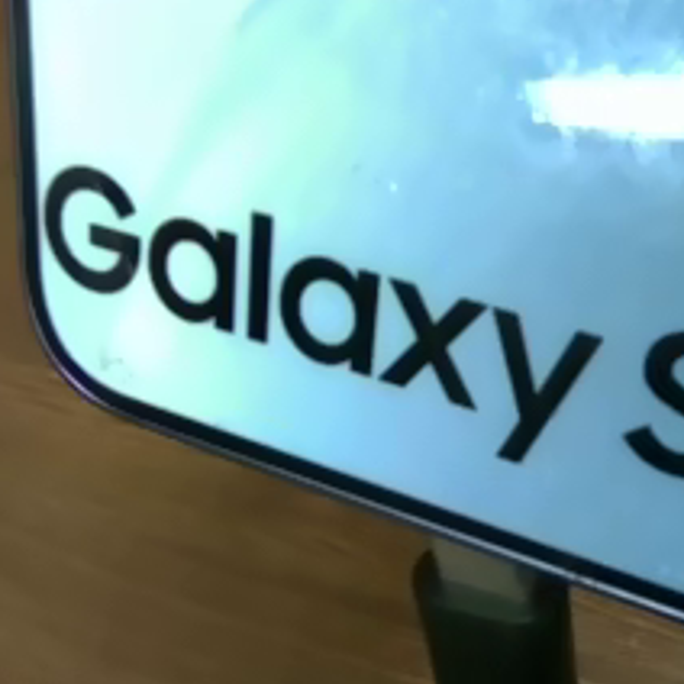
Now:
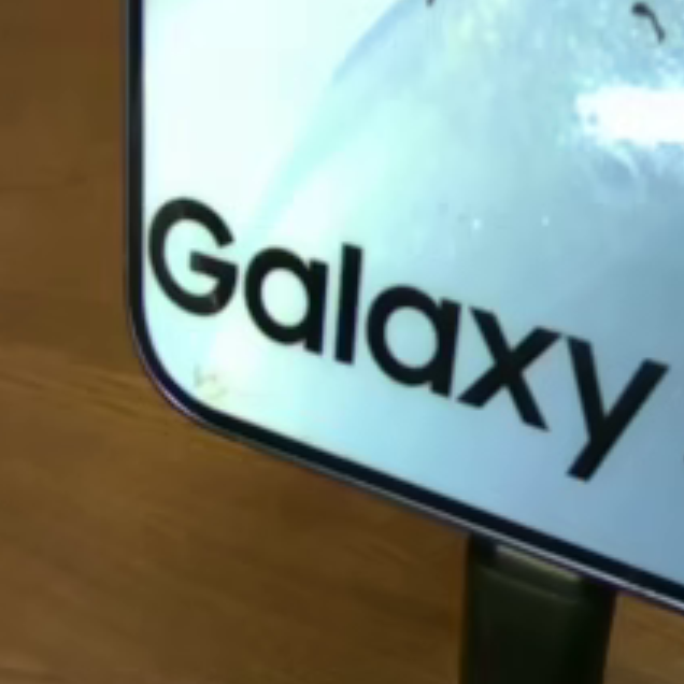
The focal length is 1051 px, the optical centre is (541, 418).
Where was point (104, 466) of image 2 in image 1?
[39, 466]
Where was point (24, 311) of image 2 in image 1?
out of view
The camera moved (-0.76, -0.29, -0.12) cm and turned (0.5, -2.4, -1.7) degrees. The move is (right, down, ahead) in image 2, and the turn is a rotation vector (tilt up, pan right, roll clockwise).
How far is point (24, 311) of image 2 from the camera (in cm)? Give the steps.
Same point in image 1: out of view, so can't triangulate
Depth ≈ 65.0 cm
